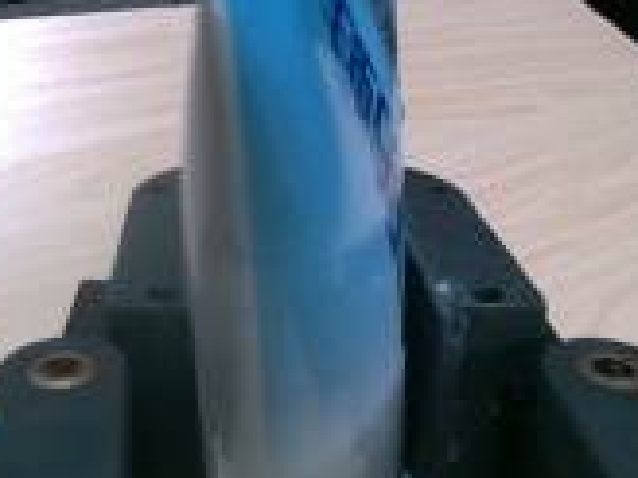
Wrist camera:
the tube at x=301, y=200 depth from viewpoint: 68 mm
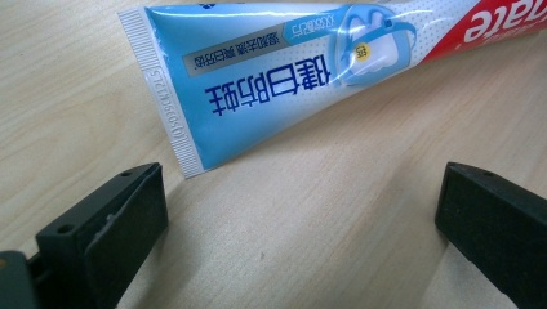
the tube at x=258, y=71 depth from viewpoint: 100 mm
